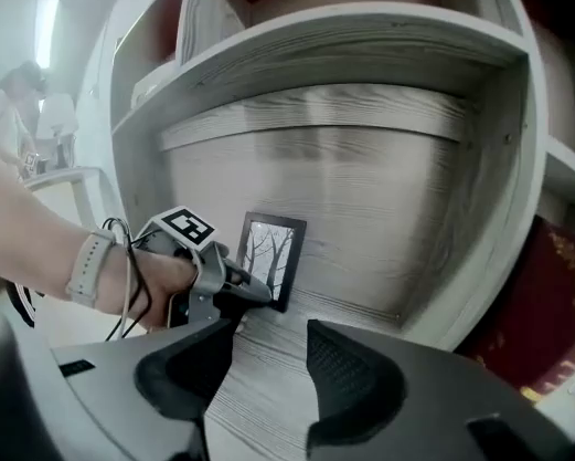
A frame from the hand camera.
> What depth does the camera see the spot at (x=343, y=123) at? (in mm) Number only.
191
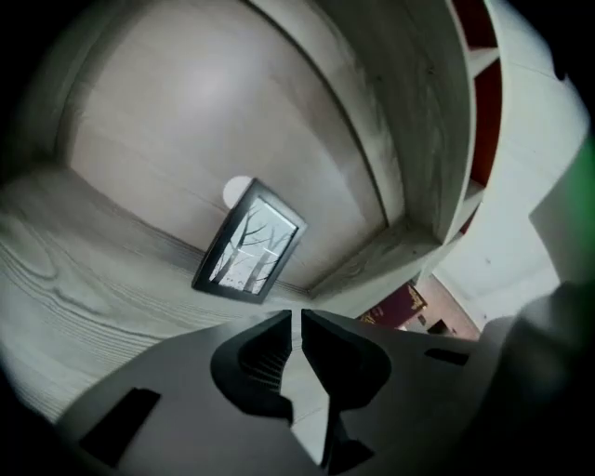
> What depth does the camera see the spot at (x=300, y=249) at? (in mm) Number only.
276
